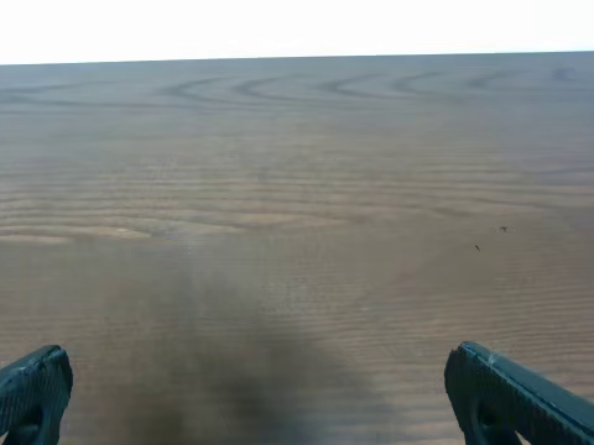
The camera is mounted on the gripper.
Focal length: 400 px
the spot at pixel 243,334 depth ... 25.4 centimeters
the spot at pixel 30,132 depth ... 39.7 centimeters
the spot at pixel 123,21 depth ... 51.5 centimeters
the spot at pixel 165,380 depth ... 22.7 centimeters
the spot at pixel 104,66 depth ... 52.5 centimeters
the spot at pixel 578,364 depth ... 26.3 centimeters
